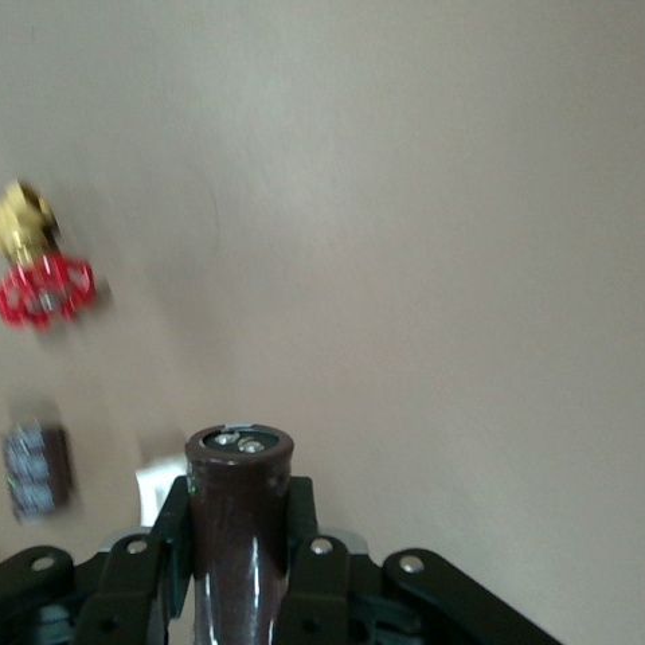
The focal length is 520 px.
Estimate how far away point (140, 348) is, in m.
0.291
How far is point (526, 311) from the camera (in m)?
0.271
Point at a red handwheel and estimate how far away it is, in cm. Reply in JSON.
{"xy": [53, 288], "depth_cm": 25.5}
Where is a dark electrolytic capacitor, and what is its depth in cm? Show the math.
Pixel: (32, 449)
Endpoints: (31, 423), (44, 515)
Span in pixels = sqrt((44 - 31)^2 + (515 - 423)^2) = 93 px
Real span ≈ 4.9 cm
Distance = focal length * real span / span in pixels = 520 * 4.9 / 93 = 27.4 cm
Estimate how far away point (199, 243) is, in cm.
28.6
